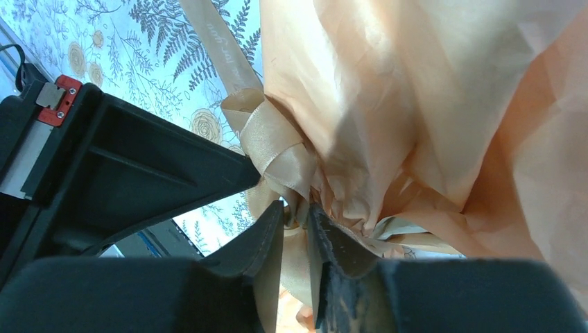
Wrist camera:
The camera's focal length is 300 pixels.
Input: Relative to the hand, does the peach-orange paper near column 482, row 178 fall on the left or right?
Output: right
